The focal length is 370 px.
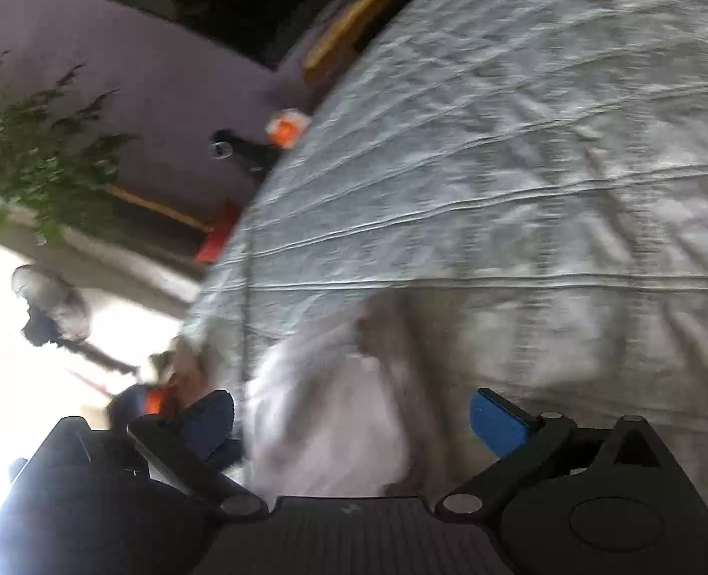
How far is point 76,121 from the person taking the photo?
966 millimetres

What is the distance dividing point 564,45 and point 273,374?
1.016 ft

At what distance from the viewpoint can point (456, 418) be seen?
0.545ft

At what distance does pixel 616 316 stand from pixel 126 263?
1518 millimetres

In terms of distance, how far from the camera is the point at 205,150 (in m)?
1.357

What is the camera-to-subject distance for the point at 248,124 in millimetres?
1335

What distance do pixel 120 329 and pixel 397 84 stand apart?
144.8 cm

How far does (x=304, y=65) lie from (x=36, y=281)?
1.185m

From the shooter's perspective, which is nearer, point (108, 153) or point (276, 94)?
point (108, 153)

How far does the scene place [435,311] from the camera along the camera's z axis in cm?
20.6

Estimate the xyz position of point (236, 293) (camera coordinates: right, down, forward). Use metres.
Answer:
(-0.176, 0.007, 0.542)

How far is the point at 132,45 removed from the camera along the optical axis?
3.246 feet

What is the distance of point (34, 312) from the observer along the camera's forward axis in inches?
40.25

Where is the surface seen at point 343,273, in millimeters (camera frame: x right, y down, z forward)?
(-9, -12, 305)

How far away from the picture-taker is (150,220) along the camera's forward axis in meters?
1.396

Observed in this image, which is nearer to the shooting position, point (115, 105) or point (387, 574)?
point (387, 574)

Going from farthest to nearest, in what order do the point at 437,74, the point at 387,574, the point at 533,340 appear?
the point at 437,74
the point at 533,340
the point at 387,574
